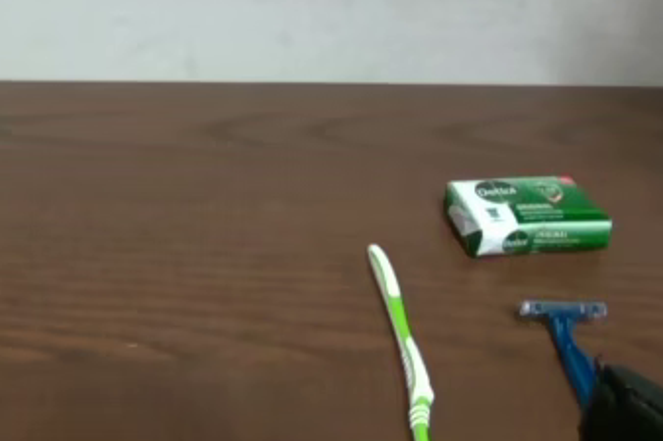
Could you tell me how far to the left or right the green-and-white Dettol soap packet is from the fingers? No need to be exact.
Right 16 centimeters
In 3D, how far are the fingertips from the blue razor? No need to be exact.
29 centimeters
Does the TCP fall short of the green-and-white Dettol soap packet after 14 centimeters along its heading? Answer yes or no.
Yes
